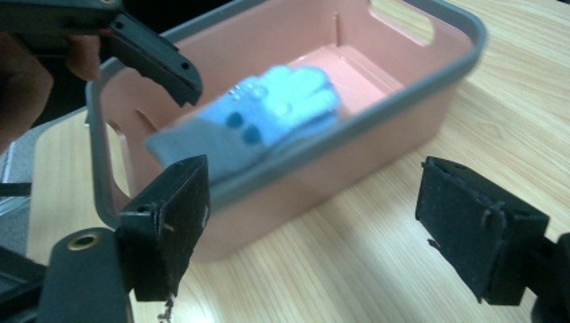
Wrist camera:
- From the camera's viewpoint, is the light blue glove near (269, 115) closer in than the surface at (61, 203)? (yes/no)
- Yes.
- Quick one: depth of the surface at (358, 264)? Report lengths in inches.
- 8.0 inches or so.
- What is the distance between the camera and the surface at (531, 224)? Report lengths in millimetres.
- I'd say 59 millimetres.
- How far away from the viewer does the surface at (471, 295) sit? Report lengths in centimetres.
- Its depth is about 18.0 centimetres.
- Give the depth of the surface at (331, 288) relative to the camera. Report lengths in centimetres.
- Maybe 19.8 centimetres.
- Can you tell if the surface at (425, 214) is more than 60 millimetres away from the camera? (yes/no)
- Yes.
